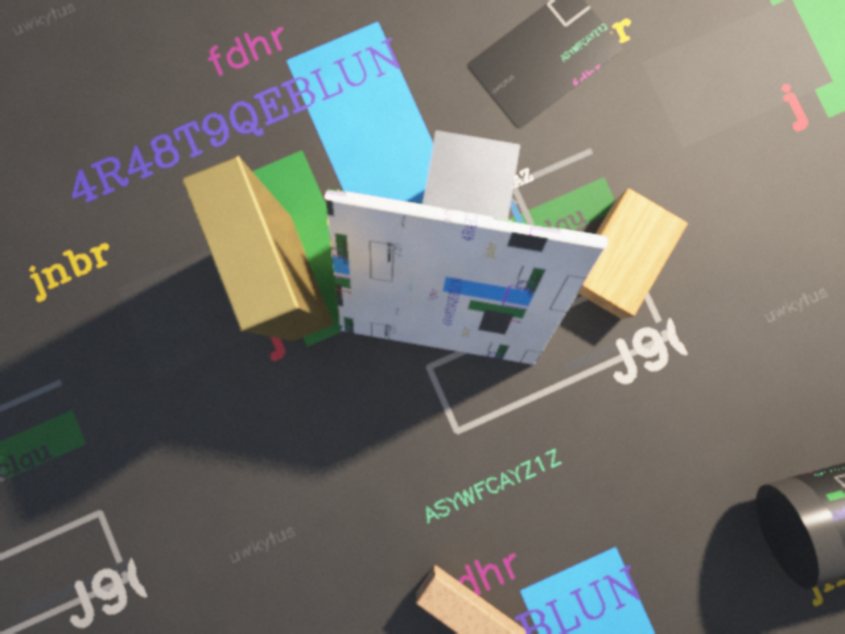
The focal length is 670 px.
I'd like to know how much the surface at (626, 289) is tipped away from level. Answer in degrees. 0°
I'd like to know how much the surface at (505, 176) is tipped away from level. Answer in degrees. 0°
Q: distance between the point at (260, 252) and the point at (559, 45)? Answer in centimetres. 25.3 cm
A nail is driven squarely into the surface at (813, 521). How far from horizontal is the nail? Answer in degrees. 64°
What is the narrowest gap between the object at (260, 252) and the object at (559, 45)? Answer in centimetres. 14.8 cm
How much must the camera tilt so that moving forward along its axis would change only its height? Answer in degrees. 4°
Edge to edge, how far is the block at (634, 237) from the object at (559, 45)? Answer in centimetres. 7.2 cm
